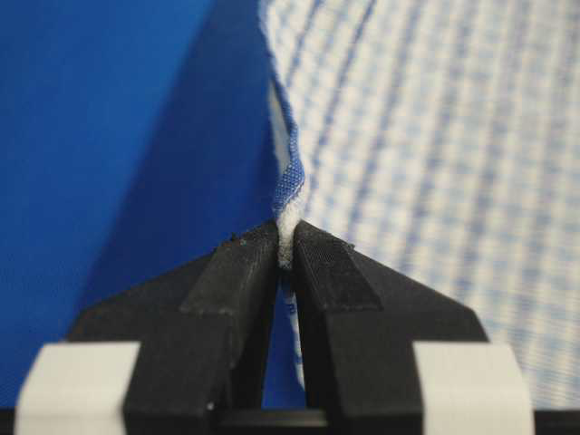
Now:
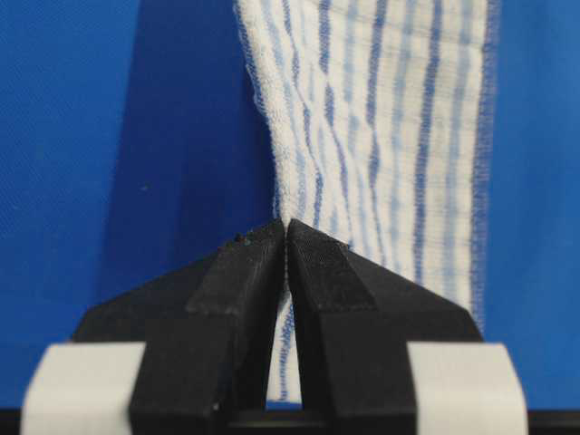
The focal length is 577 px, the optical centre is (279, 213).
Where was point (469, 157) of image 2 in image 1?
out of view
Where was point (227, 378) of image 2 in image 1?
on the gripper
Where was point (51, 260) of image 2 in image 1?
hidden
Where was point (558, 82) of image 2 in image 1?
out of view
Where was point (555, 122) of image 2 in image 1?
out of view
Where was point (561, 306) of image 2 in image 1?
out of view
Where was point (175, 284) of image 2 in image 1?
on the gripper
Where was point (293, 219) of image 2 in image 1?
moved
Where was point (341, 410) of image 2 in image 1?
on the gripper
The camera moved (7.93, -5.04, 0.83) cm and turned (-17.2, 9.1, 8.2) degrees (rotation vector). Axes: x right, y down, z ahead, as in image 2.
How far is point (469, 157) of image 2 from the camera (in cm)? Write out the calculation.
Same point in image 1: out of view, so can't triangulate
Estimated depth ≈ 25.4 cm
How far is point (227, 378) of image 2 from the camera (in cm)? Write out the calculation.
Same point in image 1: it moves with the camera, so can't triangulate
Estimated depth ≈ 8.1 cm
